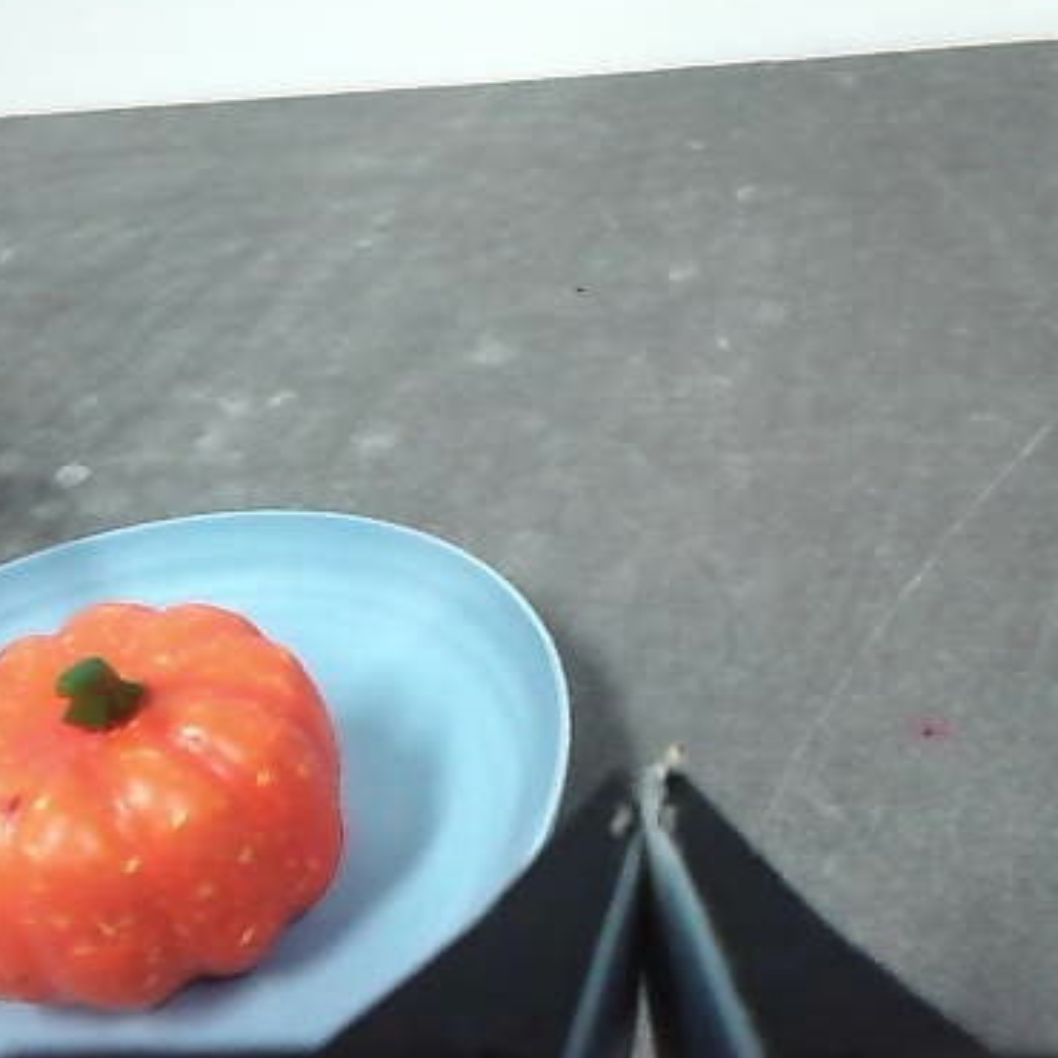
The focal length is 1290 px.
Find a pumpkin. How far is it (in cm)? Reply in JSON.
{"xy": [112, 816], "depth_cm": 22.2}
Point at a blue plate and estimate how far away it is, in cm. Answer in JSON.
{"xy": [436, 664], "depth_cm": 31.9}
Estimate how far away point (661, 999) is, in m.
0.11
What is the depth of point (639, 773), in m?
0.29
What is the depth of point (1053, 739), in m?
0.28
